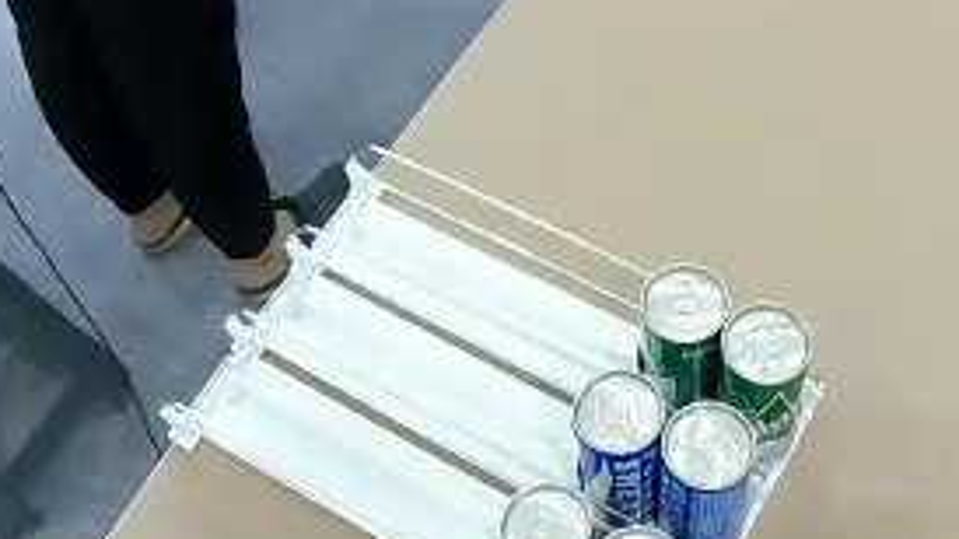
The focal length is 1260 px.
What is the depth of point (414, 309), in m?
0.888
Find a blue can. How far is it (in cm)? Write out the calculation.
Location: (705, 435)
Endpoints: (663, 481), (750, 481)
Apparent span = 750 - 663 = 87 px
True span ~ 4.7 cm
Distance = focal length * true span / apparent span = 1260 * 4.7 / 87 = 68.1 cm
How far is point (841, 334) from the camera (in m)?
0.859
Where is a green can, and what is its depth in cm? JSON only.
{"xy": [768, 344], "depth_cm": 70.4}
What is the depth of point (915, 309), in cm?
86.1
